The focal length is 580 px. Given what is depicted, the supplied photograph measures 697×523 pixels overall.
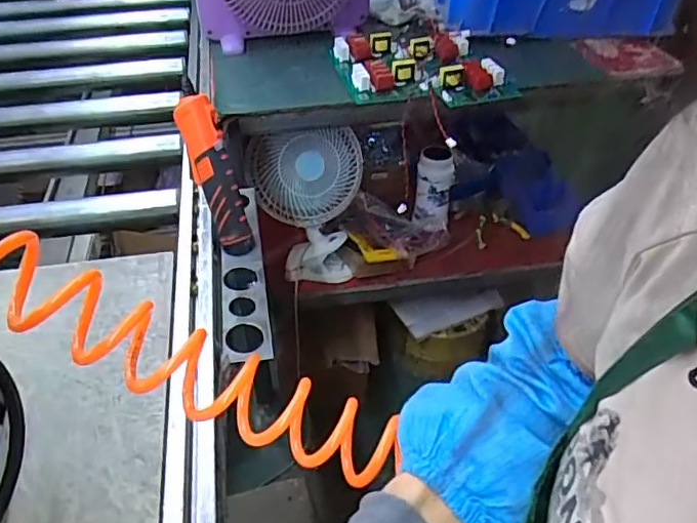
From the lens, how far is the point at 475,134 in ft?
4.46

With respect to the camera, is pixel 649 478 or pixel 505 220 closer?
pixel 649 478

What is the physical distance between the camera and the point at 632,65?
95.9 centimetres

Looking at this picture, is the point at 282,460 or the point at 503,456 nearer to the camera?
the point at 503,456

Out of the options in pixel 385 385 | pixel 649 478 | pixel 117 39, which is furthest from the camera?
pixel 385 385

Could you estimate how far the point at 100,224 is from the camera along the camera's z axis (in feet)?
2.45

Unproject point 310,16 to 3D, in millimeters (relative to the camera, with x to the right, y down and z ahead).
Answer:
(-66, -419, 963)

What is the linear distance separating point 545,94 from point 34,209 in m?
0.78

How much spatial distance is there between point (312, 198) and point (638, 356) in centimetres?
81.0

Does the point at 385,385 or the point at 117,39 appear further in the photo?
the point at 385,385

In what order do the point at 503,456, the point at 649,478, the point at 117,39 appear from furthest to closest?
the point at 117,39, the point at 503,456, the point at 649,478

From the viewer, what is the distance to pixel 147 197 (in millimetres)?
746

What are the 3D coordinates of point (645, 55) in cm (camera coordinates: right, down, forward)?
(49.9, -34.9, 100.2)

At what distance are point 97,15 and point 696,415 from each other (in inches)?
50.80

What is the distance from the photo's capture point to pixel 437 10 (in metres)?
1.06

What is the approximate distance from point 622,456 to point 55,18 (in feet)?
4.23

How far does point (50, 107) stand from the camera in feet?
2.94

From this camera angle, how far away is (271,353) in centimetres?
59.1

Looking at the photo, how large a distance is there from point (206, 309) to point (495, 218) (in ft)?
2.76

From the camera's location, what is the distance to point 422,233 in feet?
3.74

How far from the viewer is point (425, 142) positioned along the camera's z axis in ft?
3.90

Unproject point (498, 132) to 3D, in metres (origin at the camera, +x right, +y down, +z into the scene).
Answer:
(0.353, -0.307, 1.391)

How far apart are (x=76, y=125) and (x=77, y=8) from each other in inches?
16.55
